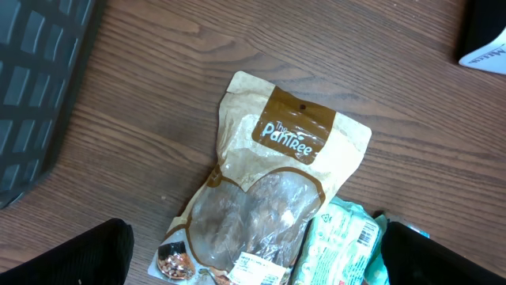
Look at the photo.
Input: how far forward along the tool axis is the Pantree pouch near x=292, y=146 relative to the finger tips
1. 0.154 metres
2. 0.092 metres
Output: 1. 0.154 metres
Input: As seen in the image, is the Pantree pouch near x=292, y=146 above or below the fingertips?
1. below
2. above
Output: 2. above
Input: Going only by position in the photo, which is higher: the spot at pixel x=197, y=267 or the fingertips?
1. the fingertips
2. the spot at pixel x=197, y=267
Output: 1. the fingertips
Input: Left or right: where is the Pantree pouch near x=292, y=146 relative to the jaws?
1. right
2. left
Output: 1. right
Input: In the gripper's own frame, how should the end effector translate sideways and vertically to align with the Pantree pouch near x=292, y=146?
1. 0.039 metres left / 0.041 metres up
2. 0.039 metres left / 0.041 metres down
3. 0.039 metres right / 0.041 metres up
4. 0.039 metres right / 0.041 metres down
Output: 4. 0.039 metres right / 0.041 metres down
